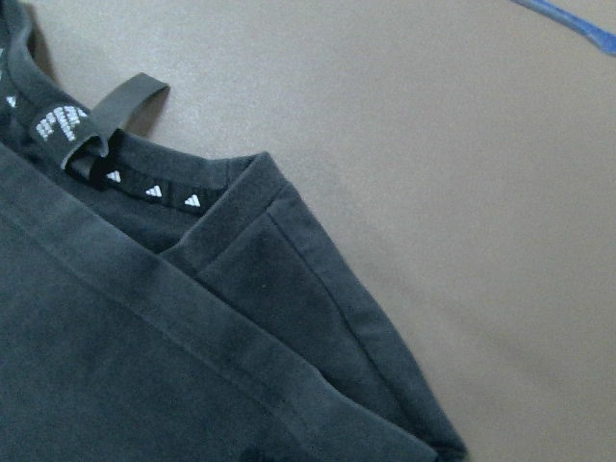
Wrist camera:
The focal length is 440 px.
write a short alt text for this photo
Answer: a dark garment with small white logos inside its neckline lies on a plain, light brownish surface.
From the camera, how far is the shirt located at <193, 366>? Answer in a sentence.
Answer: The depth of the shirt located at <193, 366> is 16.1 cm.
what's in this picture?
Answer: a dark piece of clothing with a label at the neck is lying on a plain surface, with part of a thin blue object in the top right corner.
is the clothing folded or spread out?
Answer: folded over
